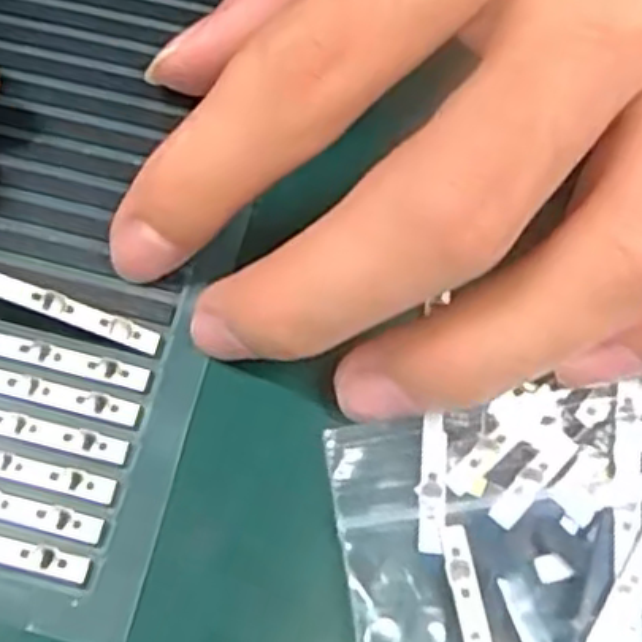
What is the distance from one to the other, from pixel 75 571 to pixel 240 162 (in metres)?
0.068

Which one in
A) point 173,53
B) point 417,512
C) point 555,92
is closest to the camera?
point 555,92

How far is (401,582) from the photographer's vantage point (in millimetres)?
140

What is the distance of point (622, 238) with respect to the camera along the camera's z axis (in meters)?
0.121

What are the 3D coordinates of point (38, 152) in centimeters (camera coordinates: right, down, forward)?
(-5.4, -3.2, 16.9)

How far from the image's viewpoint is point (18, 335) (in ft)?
0.503

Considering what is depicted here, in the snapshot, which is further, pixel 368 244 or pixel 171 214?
pixel 171 214

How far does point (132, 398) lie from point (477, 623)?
0.064 m

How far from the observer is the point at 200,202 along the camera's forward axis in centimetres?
14.5

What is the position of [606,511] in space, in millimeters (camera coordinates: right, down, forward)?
(43, 29, 144)

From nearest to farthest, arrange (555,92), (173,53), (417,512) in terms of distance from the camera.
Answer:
(555,92), (417,512), (173,53)

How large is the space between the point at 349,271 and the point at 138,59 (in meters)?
0.083

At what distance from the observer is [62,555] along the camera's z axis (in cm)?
13.9

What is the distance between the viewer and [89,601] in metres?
0.137

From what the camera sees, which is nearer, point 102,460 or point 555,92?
point 555,92

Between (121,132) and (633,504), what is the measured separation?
0.367 feet

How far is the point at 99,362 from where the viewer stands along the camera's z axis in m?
0.153

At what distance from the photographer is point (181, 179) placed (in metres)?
0.144

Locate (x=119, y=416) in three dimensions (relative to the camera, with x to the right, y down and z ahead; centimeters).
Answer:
(-3.4, 1.6, 15.0)

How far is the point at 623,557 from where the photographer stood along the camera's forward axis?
140 mm

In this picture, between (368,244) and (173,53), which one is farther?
(173,53)

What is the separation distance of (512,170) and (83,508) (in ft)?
0.272
